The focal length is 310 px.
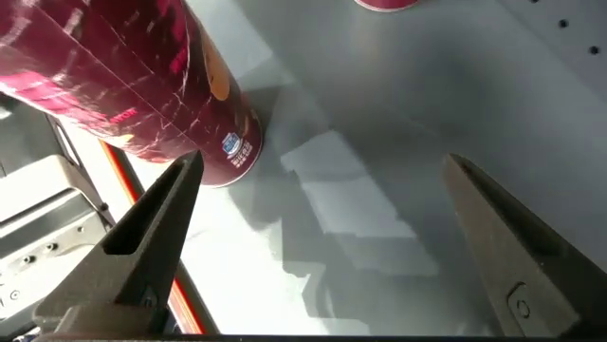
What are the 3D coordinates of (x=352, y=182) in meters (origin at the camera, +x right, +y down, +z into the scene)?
(0.034, 0.009, 0.212)

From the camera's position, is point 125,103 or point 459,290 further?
point 459,290

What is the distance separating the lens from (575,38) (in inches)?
8.61

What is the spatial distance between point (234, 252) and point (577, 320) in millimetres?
180

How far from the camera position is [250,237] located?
210 millimetres

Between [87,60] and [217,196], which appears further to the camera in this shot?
[217,196]

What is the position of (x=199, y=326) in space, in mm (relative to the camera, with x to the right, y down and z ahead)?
(-65, 100, 197)

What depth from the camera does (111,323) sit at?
0.059 meters

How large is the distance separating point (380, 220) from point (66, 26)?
18.2 cm

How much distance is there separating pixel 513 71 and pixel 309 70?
0.477ft

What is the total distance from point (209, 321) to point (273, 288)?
4.7 centimetres

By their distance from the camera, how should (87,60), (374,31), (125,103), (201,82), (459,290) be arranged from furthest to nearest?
1. (374,31)
2. (459,290)
3. (201,82)
4. (125,103)
5. (87,60)

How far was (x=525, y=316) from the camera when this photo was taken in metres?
0.076

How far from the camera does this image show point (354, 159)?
0.216 metres

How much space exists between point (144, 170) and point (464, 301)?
0.753 ft

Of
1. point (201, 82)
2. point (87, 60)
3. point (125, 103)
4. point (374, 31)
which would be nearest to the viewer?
point (87, 60)

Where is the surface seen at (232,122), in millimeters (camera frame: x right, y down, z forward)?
(-38, -26, 170)

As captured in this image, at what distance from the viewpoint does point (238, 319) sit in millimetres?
199

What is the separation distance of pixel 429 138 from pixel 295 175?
0.096 meters

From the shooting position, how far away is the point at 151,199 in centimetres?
9.3

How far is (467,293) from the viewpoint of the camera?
0.189 meters

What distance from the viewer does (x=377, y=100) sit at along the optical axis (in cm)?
22.5

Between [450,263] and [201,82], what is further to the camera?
[450,263]
